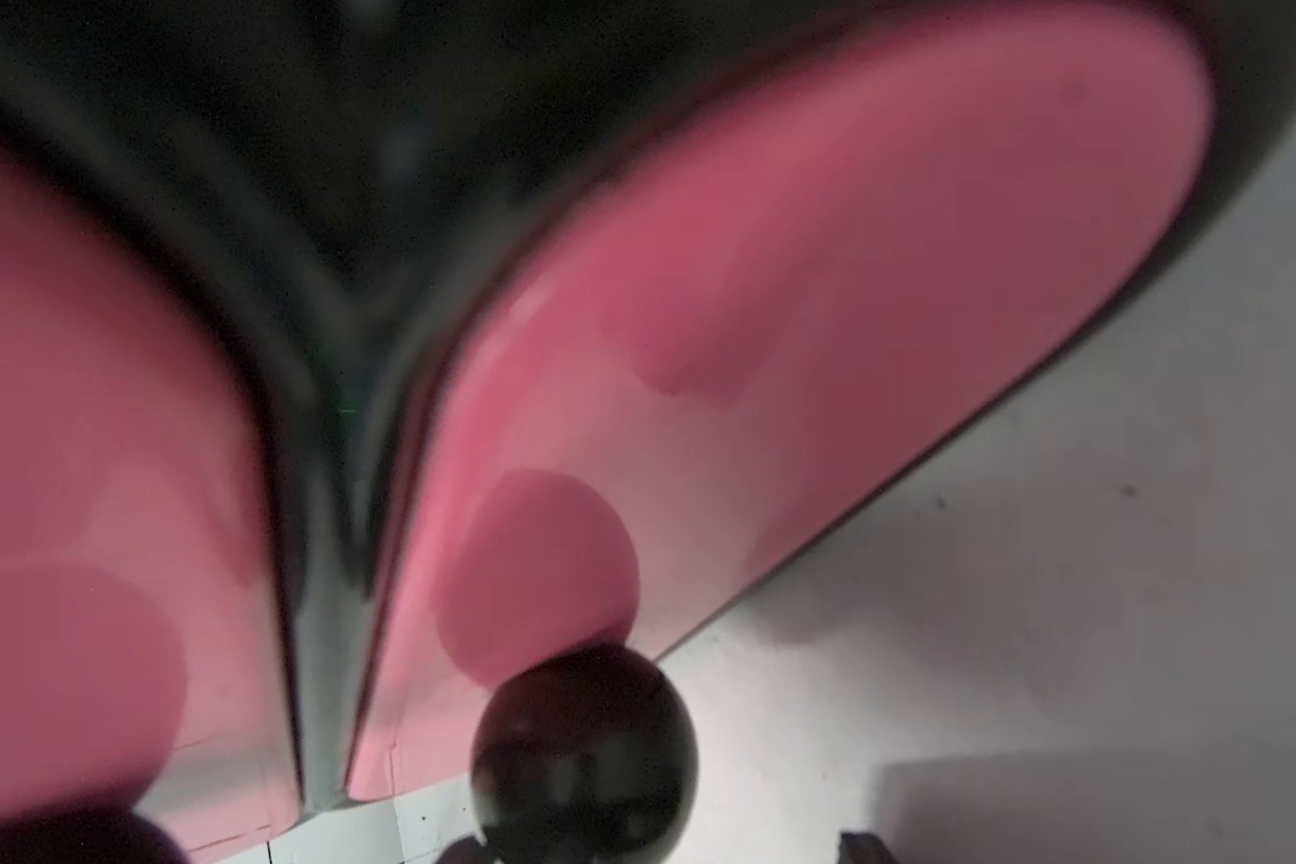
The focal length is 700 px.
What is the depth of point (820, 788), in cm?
10.3
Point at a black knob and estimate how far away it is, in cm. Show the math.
Position in the image: (583, 769)
Opposite edges: (476, 809), (694, 741)
Size in pixels = √((694 − 476)² + (809 − 741)²) = 228 px
Physical size ≈ 2.9 cm
Distance = focal length × physical size / size in pixels = 700 × 2.9 / 228 = 8.9 cm
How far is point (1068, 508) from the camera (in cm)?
6.7
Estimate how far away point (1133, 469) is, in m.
0.06
